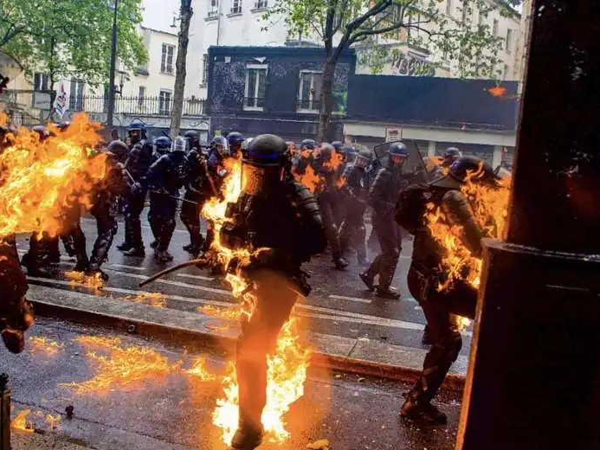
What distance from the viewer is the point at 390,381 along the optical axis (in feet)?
17.5

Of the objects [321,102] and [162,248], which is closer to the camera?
[162,248]

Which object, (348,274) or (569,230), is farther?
(348,274)

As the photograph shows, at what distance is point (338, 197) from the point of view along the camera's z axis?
39.6ft

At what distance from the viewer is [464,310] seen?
121 inches

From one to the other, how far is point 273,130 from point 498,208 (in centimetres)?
2586

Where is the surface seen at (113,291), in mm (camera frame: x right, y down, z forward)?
(-2626, 934, 8162)

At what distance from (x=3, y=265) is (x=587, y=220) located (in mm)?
3721

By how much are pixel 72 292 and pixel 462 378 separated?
196 inches

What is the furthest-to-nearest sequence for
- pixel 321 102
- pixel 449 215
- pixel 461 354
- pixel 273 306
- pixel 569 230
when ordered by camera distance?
pixel 321 102 > pixel 461 354 > pixel 449 215 > pixel 273 306 > pixel 569 230

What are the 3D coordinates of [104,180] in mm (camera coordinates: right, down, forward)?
(-3124, -712, 9240)

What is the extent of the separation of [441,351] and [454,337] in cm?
16

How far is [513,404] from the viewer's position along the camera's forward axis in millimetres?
2085

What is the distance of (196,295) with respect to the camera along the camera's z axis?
8.25 meters

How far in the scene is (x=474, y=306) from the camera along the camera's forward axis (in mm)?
3067

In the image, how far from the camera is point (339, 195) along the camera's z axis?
39.4 feet

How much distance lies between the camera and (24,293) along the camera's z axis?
4.23 meters

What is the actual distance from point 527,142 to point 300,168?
11.1m

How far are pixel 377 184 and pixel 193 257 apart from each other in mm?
3766

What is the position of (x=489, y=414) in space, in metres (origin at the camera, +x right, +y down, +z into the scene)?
(0.70, 0.70, 2.13)

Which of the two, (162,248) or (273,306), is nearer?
(273,306)

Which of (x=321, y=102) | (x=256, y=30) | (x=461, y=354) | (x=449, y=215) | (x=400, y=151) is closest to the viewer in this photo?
(x=449, y=215)

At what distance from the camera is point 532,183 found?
203 cm
